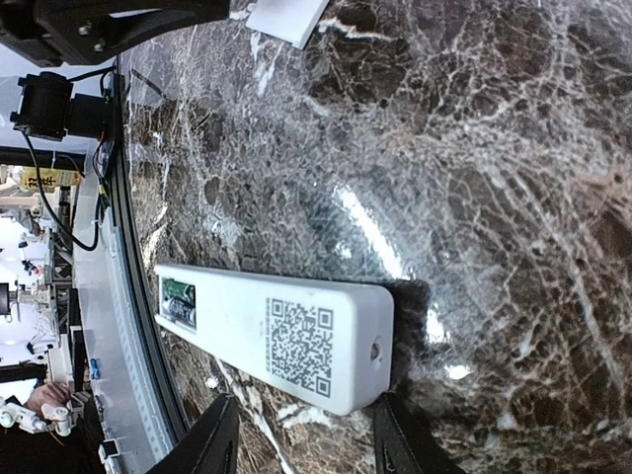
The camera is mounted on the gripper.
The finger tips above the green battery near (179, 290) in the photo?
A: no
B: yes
A
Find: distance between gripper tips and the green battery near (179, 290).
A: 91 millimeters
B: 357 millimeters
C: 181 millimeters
A
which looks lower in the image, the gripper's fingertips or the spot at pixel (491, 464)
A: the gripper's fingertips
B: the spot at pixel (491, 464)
B
